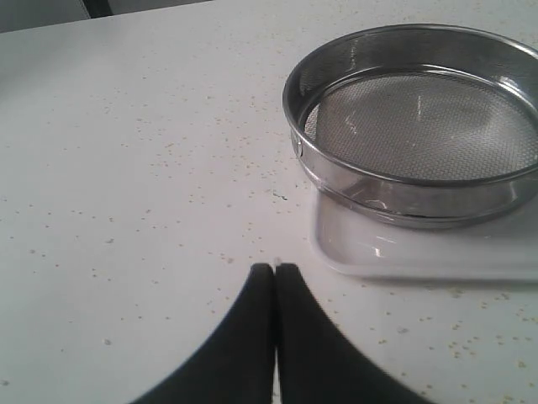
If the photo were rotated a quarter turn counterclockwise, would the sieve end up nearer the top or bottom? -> Top
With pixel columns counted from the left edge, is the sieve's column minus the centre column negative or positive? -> Positive
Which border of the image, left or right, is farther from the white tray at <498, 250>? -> Left
